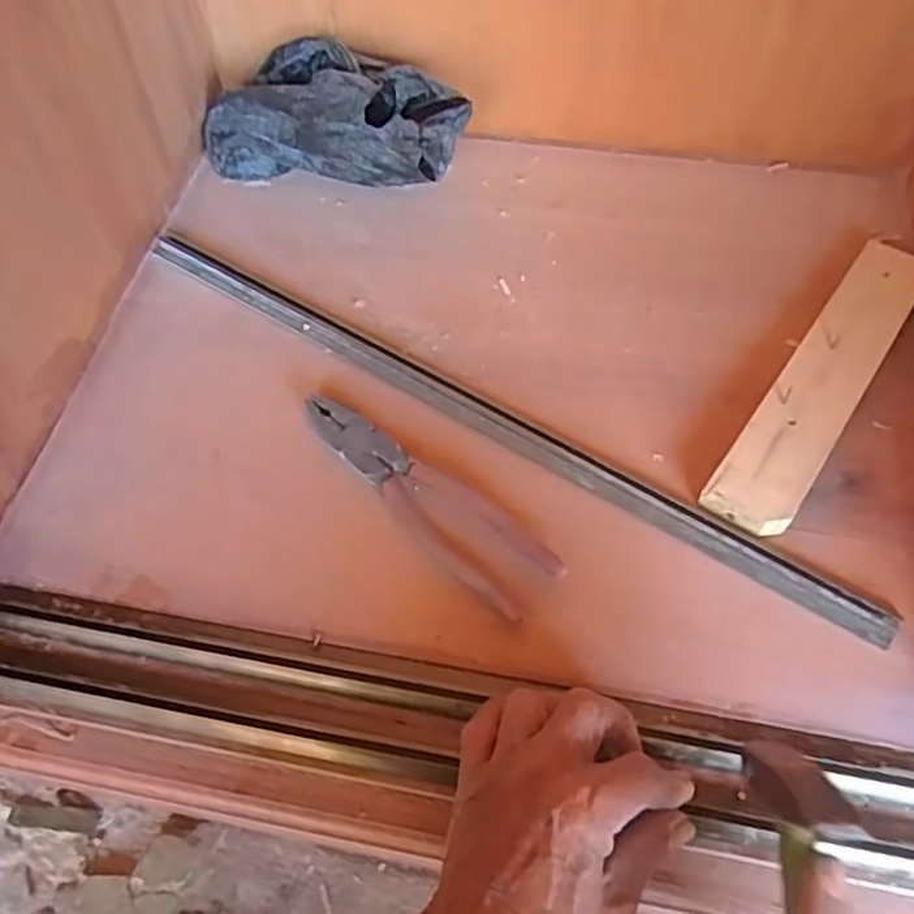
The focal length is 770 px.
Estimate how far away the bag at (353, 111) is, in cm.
60.2
